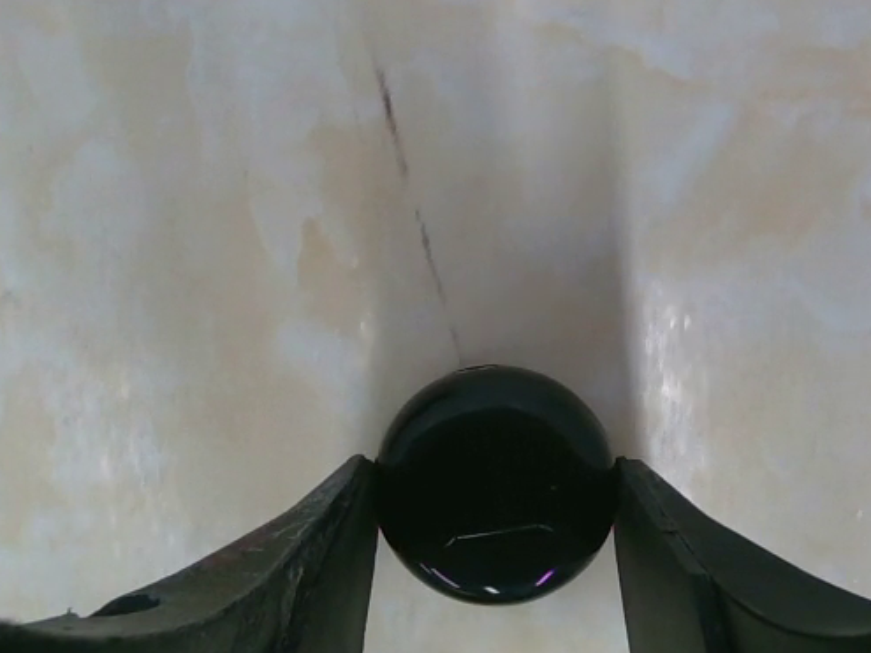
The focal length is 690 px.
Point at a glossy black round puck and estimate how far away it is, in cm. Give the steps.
Location: (497, 513)
Edges: (497, 366), (497, 604)
Span in the image = 604 - 366 = 238 px
Physical span ≈ 4.7 cm
Distance = focal length × physical span / span in the image = 690 × 4.7 / 238 = 13.6 cm
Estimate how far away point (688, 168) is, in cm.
14.1
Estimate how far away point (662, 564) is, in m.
0.103
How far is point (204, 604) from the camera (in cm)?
7.2
